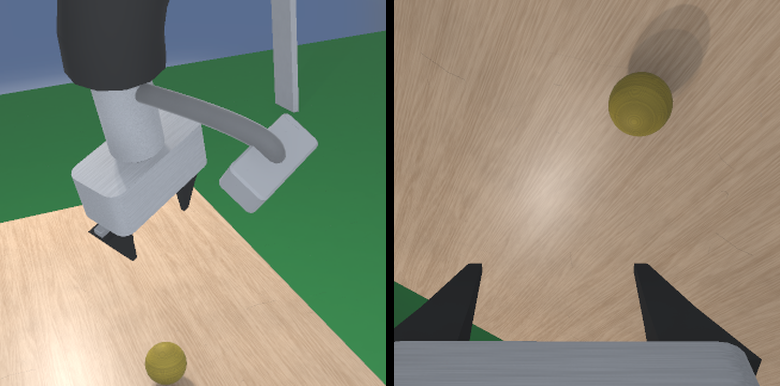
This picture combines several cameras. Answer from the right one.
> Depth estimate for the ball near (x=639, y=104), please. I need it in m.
~0.251 m
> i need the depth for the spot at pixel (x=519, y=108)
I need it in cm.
~32.2 cm
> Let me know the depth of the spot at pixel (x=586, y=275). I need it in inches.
~17.6 in
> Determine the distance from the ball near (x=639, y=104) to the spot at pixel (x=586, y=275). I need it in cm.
~24.0 cm
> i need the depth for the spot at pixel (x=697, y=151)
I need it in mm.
~308 mm
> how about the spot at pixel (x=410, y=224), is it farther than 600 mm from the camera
no
